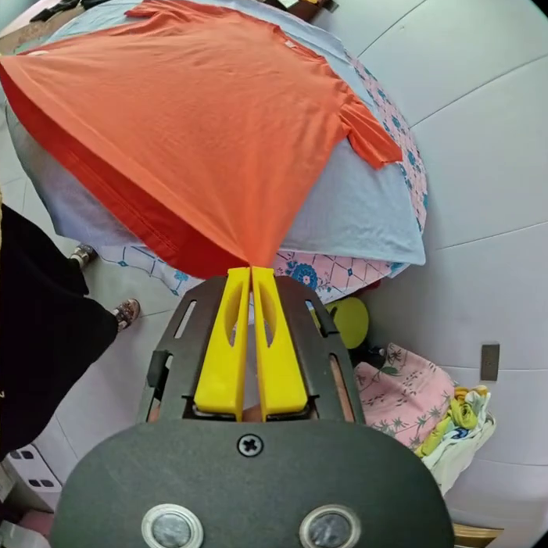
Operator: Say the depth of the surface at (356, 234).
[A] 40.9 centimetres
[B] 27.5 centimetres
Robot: A
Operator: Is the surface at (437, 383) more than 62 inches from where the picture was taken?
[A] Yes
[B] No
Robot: B
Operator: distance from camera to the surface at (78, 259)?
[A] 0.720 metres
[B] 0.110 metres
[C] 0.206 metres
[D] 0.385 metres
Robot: A
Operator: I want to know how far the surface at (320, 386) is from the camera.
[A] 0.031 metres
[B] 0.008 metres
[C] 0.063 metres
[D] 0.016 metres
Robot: C
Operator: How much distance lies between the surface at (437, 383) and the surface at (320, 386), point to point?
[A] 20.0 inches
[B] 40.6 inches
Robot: B
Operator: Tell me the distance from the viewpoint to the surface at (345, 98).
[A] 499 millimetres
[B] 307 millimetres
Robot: A
